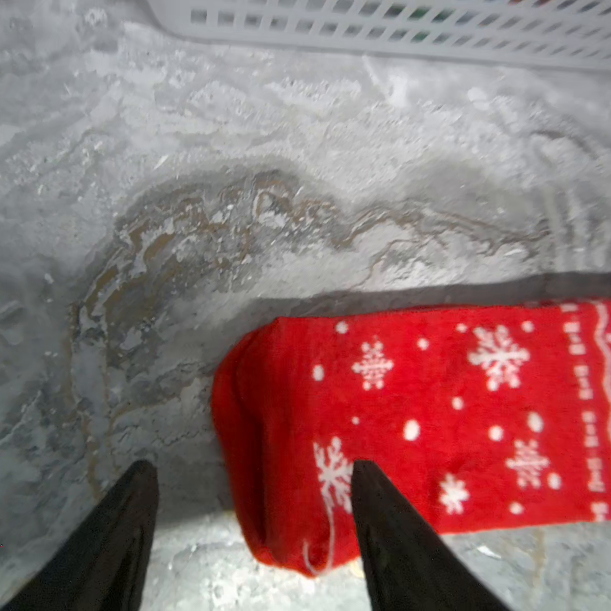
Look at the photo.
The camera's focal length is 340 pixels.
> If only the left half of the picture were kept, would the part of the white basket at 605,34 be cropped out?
yes
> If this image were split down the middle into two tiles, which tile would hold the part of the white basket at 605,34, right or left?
right
